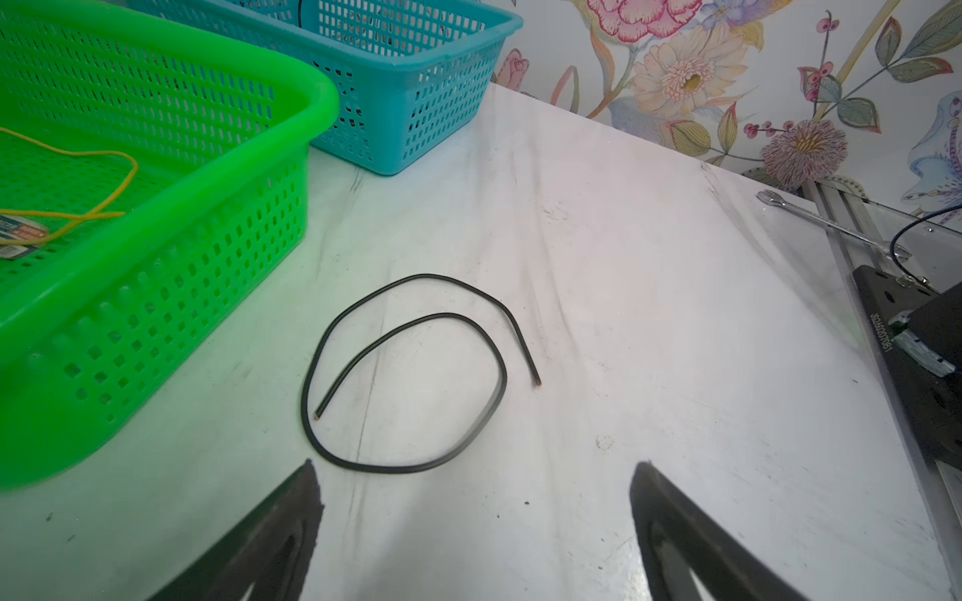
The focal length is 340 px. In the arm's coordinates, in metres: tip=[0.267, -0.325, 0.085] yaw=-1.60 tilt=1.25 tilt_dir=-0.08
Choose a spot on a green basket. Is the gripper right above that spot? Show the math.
Green basket: at (215, 109)
Where the gripper would land: (451, 541)
Offset right in the image ≈ -0.185 m
Offset up in the image ≈ 0.223 m
Image right, in the arm's axes = (cos(yaw), sin(yaw)) = (cos(-1.60), sin(-1.60)) = (-0.029, -1.000)
Image up, in the arm's axes = (-sin(yaw), cos(yaw)) = (1.000, -0.029)
Move = offset right * image right + offset up * image up = -0.185 * (-0.029, -1.000) + 0.223 * (1.000, -0.029) = (0.228, 0.179) m
Target = tip + move = (0.267, -0.325) + (0.228, 0.179) = (0.495, -0.146) m
Distance to move = sqrt(0.228^2 + 0.179^2) = 0.290 m
Lined up (within 0.02 m)? 0.290 >= 0.02, so no
